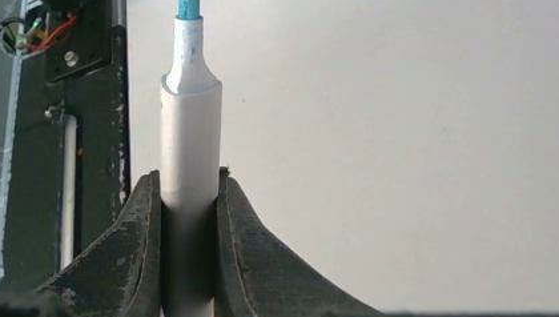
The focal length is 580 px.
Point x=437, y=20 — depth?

~41.0 centimeters

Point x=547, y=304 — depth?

~32.1 centimeters

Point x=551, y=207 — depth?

~33.9 centimeters

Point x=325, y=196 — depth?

~38.4 centimeters

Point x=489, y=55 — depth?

~38.7 centimeters

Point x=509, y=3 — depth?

~39.8 centimeters

